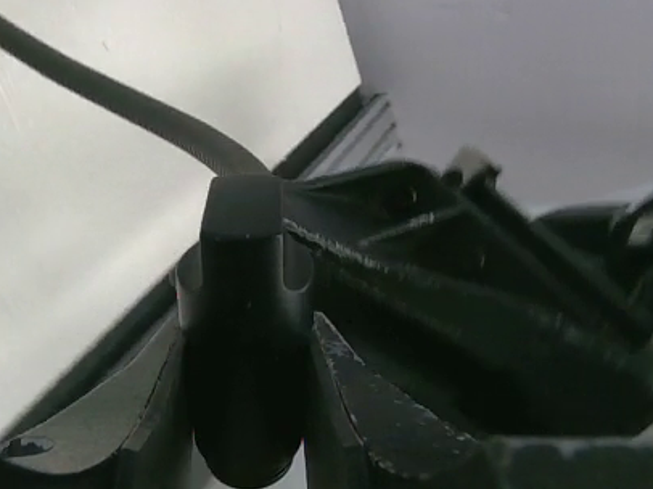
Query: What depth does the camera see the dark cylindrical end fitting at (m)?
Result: 0.107
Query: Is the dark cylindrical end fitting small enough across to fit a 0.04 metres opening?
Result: Yes.
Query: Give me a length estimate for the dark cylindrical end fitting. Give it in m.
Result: 0.064
